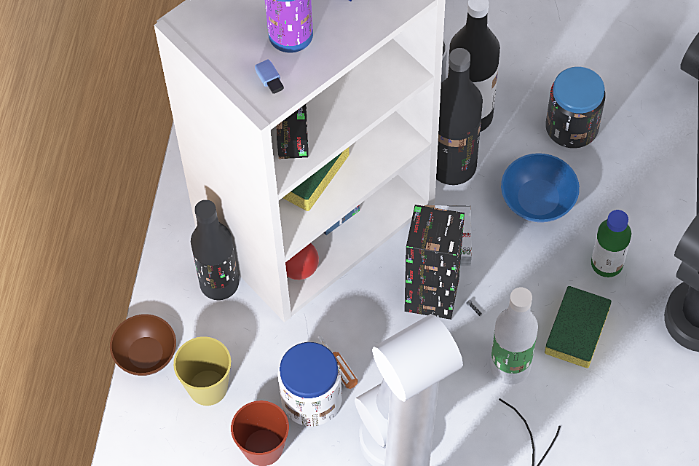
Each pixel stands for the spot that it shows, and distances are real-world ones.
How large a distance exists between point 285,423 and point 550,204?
0.56m

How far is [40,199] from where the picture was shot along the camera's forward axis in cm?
257.4

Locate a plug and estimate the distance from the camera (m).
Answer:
(269, 76), 2.125 m

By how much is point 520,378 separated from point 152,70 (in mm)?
1081

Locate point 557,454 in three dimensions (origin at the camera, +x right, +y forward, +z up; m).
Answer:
(0.299, 2.478, -0.319)

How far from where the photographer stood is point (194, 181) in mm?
2490

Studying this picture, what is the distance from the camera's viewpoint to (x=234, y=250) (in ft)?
8.38

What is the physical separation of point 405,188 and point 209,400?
462mm

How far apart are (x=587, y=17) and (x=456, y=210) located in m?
0.44

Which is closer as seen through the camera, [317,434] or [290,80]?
[290,80]

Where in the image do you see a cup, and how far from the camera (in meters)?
(203, 369), 2.542 meters

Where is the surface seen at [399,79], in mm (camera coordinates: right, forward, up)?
(68, 2345, 209)

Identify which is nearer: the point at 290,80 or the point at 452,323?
the point at 290,80

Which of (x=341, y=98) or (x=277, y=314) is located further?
(x=277, y=314)

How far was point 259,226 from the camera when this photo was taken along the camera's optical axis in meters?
2.37

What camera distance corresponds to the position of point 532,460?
2472 mm

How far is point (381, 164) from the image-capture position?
97.98 inches

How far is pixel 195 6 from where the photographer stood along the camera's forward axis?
2.19m

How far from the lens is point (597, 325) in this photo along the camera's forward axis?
253.9cm
